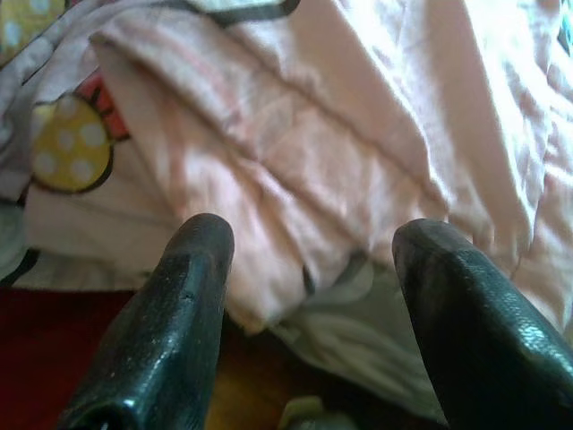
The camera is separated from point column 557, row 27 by 0.31 m.
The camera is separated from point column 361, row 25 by 0.24 m.
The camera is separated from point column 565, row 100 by 0.28 m.
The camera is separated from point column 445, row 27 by 0.26 m.
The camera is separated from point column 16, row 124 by 0.27 m.
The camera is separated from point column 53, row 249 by 0.26 m.
